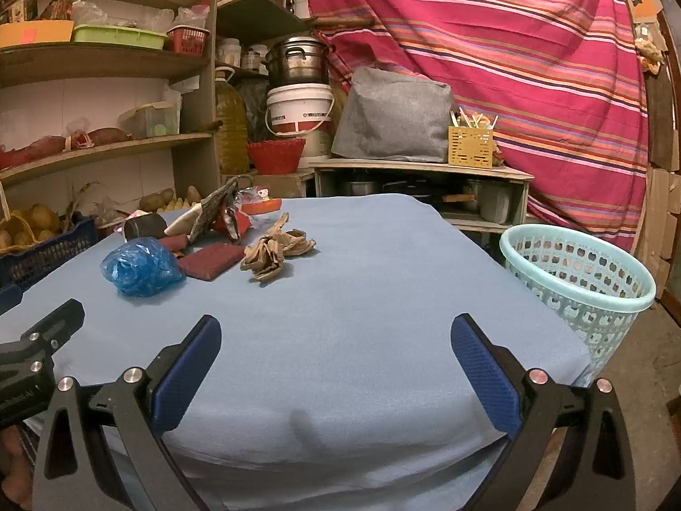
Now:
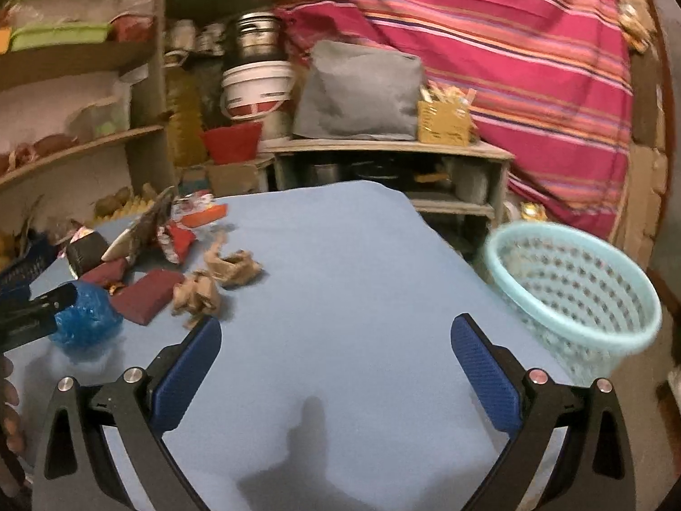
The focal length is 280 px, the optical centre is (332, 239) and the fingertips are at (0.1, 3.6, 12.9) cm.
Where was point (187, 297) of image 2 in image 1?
[257, 253]
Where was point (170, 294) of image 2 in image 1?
[237, 257]
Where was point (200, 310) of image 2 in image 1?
[265, 267]
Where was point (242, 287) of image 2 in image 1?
[298, 257]
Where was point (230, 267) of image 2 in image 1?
[291, 239]
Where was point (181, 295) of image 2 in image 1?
[252, 252]
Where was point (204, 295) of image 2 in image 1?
[273, 252]
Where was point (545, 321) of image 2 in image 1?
[550, 285]
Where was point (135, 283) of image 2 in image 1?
[195, 253]
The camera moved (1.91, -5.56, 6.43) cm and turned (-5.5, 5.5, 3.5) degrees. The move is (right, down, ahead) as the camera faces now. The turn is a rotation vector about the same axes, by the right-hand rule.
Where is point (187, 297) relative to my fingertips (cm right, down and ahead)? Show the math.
Same point in image 1: (257, 253)
Lens distortion: too large to triangulate
Depth by eye: about 21.5 cm
Right of the camera: about -12.6 cm
Down from the camera: about 5.0 cm
From the fingertips = (right, down, depth) - fingertips = (-12.6, 5.0, 21.5) - (0.1, 3.6, 12.9) = (-12.7, 1.4, 8.6) cm
Between the fingers? no
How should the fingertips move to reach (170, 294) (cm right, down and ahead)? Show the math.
Same point in image 1: (237, 257)
Lens distortion: too large to triangulate
Depth by eye: about 25.8 cm
Right of the camera: about -17.4 cm
Down from the camera: about 6.0 cm
From the fingertips = (right, down, depth) - fingertips = (-17.4, 6.0, 25.8) - (0.1, 3.6, 12.9) = (-17.5, 2.4, 12.9) cm
Between the fingers? no
